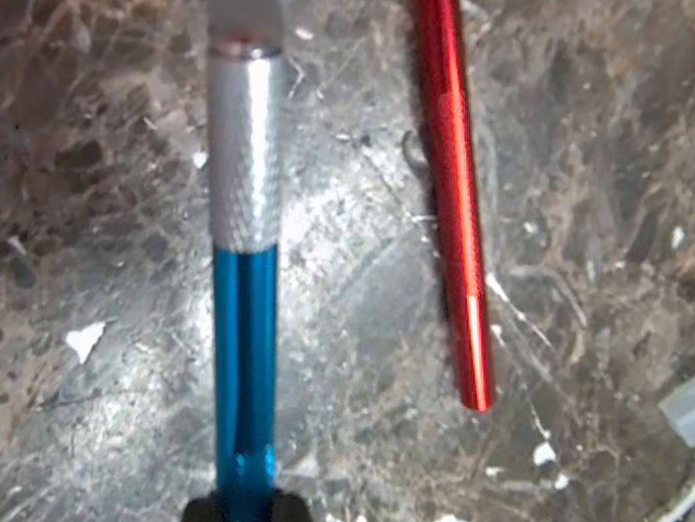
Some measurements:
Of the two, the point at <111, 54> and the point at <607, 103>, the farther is the point at <607, 103>.
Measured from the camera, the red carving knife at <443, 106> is 0.125 m away.
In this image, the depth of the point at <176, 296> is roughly 0.128 m.
